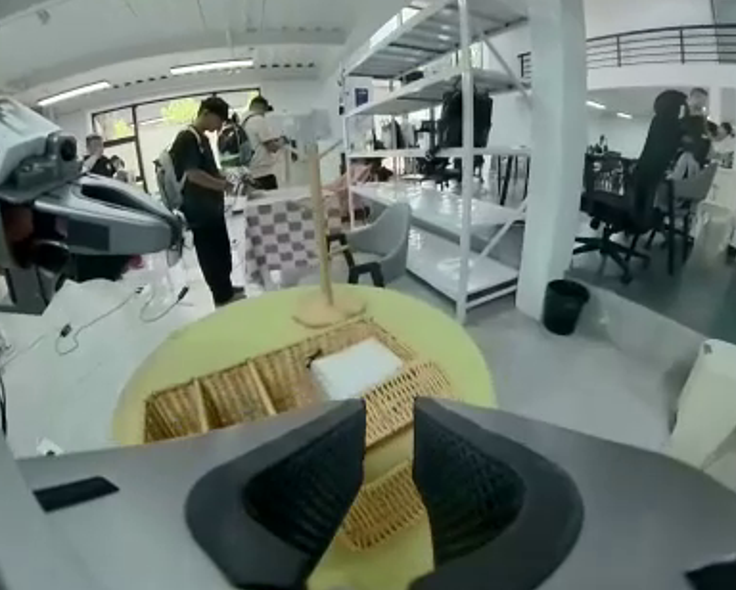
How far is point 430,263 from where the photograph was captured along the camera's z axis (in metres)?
2.253

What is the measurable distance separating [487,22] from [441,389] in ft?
6.962

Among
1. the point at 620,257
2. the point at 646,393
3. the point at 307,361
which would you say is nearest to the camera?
the point at 307,361

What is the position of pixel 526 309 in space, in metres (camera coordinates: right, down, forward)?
(1.034, 0.115, 1.754)

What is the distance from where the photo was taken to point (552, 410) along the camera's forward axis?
3.756 ft

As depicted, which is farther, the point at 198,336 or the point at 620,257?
the point at 620,257

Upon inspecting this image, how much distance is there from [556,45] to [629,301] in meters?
1.404

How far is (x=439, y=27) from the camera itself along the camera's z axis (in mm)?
1351

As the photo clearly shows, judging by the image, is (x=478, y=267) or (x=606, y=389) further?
(x=478, y=267)

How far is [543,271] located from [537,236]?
0.212 m

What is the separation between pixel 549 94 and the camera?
3.650ft

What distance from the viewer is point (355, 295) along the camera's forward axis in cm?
65.6

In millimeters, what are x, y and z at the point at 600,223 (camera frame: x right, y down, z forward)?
(1622, -461, 1616)

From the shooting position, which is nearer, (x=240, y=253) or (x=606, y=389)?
(x=606, y=389)

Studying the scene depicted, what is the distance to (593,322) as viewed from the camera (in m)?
1.453

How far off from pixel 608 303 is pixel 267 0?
4127 millimetres

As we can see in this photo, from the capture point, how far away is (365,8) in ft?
8.014

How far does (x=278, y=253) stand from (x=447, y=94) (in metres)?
1.402

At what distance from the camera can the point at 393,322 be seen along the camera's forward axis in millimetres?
572

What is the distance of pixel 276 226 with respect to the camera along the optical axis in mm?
1807

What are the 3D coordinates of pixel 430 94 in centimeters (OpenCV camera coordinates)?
(41.7, -138.1, 168.6)

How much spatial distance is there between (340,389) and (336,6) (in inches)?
158.97

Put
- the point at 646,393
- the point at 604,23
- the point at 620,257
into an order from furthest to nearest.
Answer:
the point at 604,23 > the point at 620,257 > the point at 646,393
